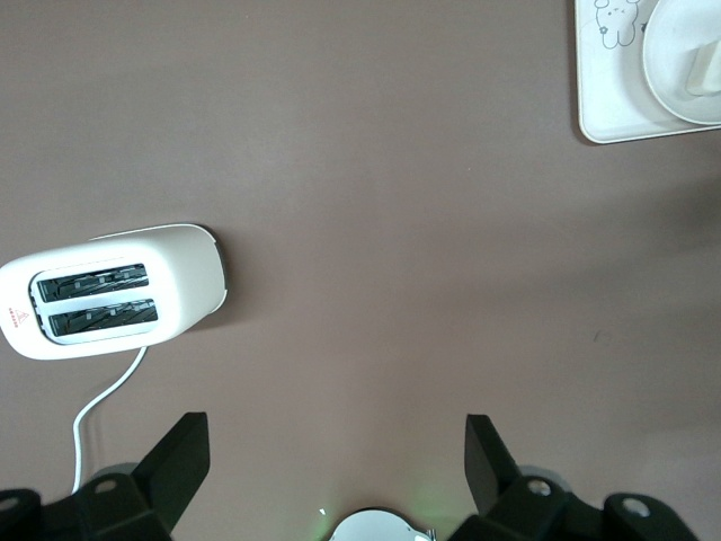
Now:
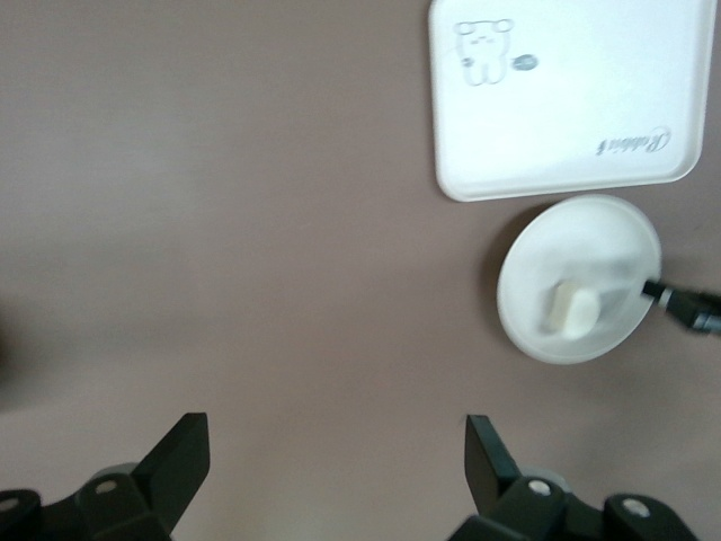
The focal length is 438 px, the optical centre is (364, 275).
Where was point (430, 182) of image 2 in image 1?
[573, 131]
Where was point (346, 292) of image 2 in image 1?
[503, 224]
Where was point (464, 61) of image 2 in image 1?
[602, 29]
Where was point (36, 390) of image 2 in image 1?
[260, 308]
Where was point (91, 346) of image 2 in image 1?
[303, 272]
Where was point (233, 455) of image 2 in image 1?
[407, 366]
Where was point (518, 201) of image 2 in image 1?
[648, 142]
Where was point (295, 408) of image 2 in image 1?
[459, 324]
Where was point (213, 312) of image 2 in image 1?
[397, 243]
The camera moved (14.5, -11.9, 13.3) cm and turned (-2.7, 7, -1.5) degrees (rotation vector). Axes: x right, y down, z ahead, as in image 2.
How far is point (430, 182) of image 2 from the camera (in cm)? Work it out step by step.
Match in image 1: (573, 131)
Lens distortion: small
With the camera's turn undone = (573, 131) rotated by (2.7, -7, 1.5) degrees = (517, 120)
Parallax in x = 517 - 430 = 87 px
Pixels from centre = 517 - 364 = 153 px
Depth = (focal length * move right - pixels from centre * move ahead) / parallax = (438 * 14.5 - 153 * 13.3) / 87 = (6351 - 2034.9) / 87 = 4316.1 / 87 = 49.6 cm
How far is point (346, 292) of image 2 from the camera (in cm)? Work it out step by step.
Match in image 1: (503, 224)
Lens distortion: small
With the camera's turn undone = (503, 224) rotated by (2.7, -7, 1.5) degrees = (448, 208)
Parallax in x = 448 - 346 = 102 px
Pixels from centre = 448 - 364 = 84 px
Depth = (focal length * move right - pixels from centre * move ahead) / parallax = (438 * 14.5 - 84 * 13.3) / 102 = (6351 - 1117.2) / 102 = 5233.8 / 102 = 51.3 cm
